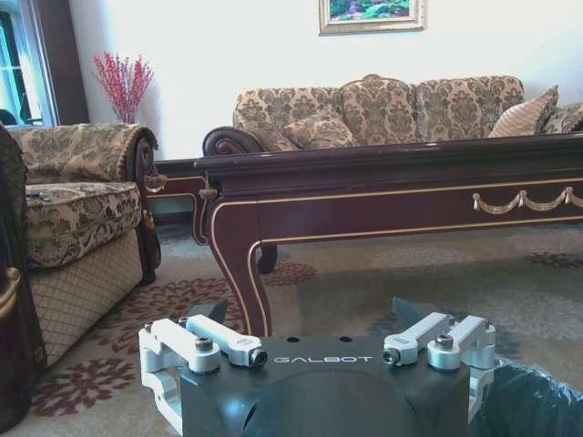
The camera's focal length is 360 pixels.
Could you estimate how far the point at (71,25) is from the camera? Seen from the camera, the point at (71,25) lies at a depth of 8.4 ft.
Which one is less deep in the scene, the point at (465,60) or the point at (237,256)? For the point at (465,60) versus the point at (237,256), closer to the camera is the point at (237,256).
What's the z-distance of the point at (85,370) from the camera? The distance between the camera and the point at (85,370) comes out to 3.0 ft.
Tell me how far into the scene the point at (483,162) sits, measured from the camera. The range from the camera to the point at (483,162) is 2.6 ft.
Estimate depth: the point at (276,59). In camera coordinates, the point at (276,59) has a depth of 8.8 ft.
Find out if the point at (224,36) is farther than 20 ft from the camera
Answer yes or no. no
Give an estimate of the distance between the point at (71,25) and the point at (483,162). From the point at (71,25) to the point at (483,162) it is 9.7 ft.
